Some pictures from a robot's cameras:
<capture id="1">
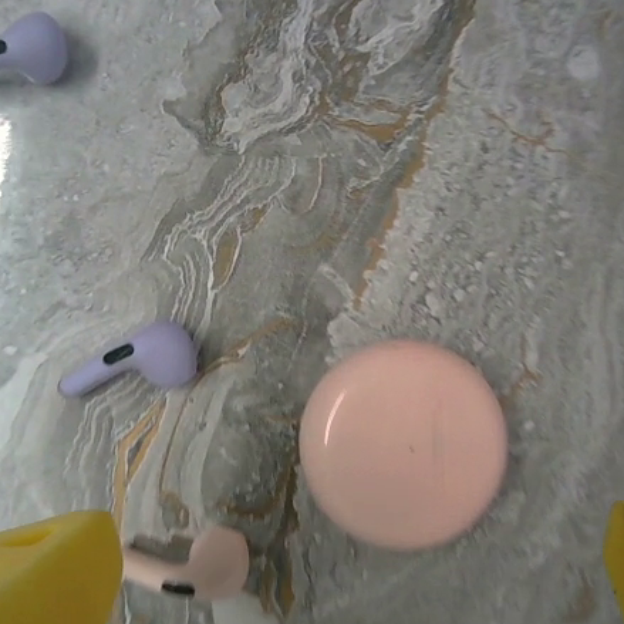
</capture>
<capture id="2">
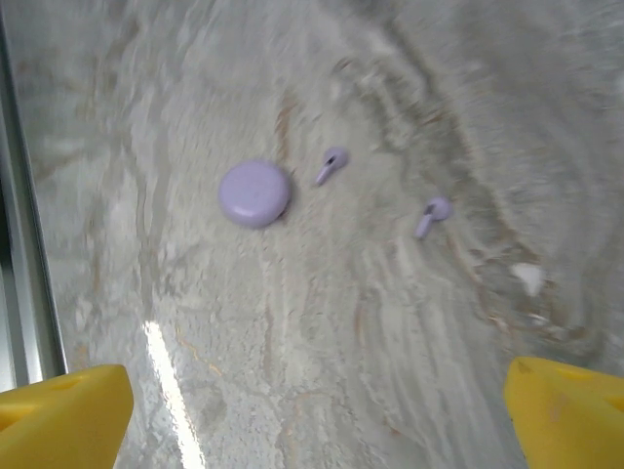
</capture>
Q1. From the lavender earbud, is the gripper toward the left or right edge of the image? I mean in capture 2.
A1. left

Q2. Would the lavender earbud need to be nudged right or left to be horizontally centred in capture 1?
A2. right

